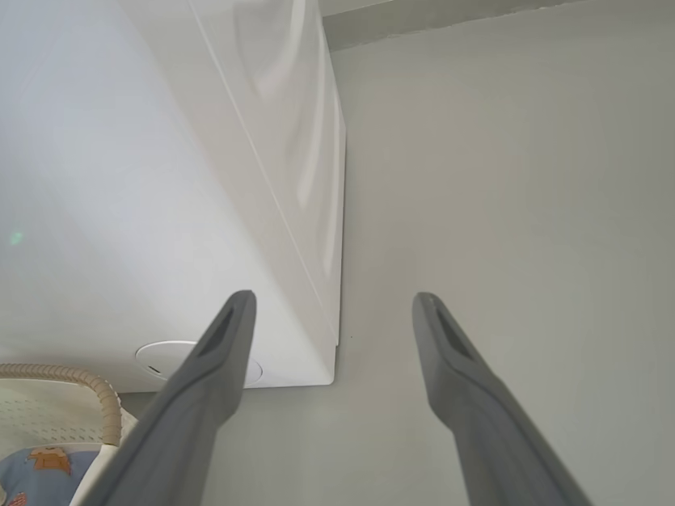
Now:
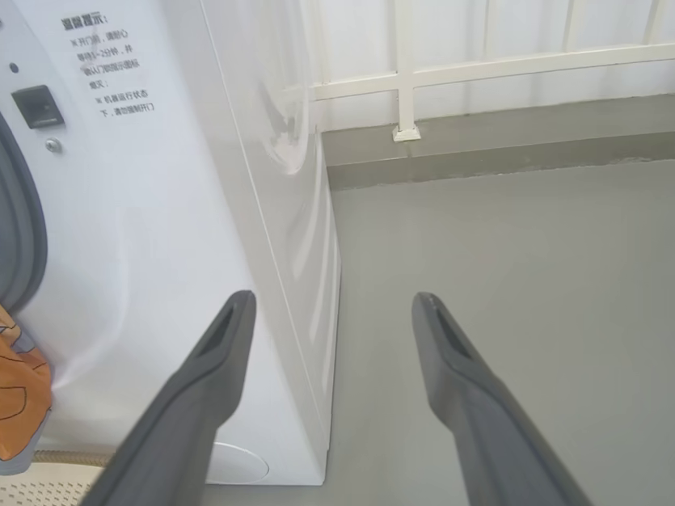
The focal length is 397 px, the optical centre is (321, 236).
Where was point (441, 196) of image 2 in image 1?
[468, 41]
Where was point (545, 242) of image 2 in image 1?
[605, 81]
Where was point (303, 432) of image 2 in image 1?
[295, 325]
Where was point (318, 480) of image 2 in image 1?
[326, 380]
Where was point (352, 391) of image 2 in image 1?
[365, 275]
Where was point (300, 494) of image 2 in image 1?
[307, 395]
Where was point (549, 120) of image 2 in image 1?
out of view
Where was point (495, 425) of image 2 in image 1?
on the gripper
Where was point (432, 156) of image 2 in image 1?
out of view
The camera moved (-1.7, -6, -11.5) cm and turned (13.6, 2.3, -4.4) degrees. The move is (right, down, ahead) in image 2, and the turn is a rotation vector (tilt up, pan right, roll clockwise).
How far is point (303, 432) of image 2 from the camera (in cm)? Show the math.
Same point in image 1: (295, 325)
Lens distortion: small
Without the rotation = (295, 325) rotated by (-13.6, -2.3, 4.4) degrees = (265, 429)
Disparity in x = 265 − 303 = -38 px
Pixels from centre = 265 − 321 = -56 px
Depth = (focal length × move right − pixels from centre × move ahead) / disparity = (397 × (-1.7) − (-56) × (-11.5)) / (-38) = (-674.9 − 644) / (-38) = -1318.9 / (-38) = 34.7 cm
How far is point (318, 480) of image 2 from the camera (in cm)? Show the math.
Same point in image 1: (326, 380)
Lens distortion: small
Without the rotation = (326, 380) rotated by (-13.6, -2.3, 4.4) degrees = (293, 499)
Disparity in x = 293 − 318 = -25 px
Pixels from centre = 293 − 321 = -28 px
Depth = (focal length × move right − pixels from centre × move ahead) / disparity = (397 × (-1.7) − (-28) × (-11.5)) / (-25) = (-674.9 − 322) / (-25) = -996.9 / (-25) = 39.9 cm
